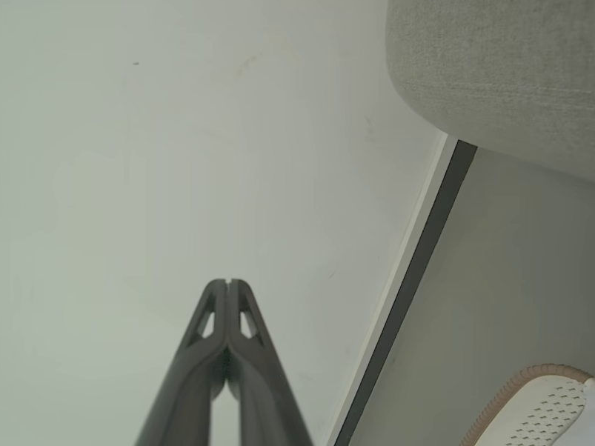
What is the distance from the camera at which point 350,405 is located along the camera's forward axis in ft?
3.030

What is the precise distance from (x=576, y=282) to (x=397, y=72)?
1.267 feet

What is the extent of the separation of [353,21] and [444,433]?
732 mm

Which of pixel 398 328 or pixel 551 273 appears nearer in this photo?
pixel 551 273

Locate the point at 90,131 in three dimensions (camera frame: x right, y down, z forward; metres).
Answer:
(-0.332, -0.150, 0.555)

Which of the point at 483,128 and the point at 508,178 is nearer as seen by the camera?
the point at 483,128

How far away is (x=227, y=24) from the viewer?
0.558 meters

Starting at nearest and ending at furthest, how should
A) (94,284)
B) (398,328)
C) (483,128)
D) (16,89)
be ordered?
(483,128)
(16,89)
(94,284)
(398,328)

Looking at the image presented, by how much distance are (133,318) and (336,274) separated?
0.434 m

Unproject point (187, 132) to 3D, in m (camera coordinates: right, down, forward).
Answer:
(-0.181, -0.149, 0.597)

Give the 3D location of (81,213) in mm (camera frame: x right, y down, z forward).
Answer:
(-381, -20, 595)

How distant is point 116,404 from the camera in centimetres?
77.0

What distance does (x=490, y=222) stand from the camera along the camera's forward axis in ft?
2.238

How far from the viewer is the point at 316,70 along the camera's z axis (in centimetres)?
61.5

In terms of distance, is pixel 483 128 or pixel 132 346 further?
pixel 132 346

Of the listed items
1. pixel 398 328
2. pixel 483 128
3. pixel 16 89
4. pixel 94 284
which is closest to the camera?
pixel 483 128

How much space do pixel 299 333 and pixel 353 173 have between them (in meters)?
0.368

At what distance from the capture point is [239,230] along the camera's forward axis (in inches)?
26.91

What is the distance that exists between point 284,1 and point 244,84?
12.4 cm

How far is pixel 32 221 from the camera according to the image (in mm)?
576

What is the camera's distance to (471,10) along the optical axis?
0.258 metres

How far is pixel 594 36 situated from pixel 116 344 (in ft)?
2.666

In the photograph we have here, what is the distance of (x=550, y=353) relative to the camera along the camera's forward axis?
541 mm
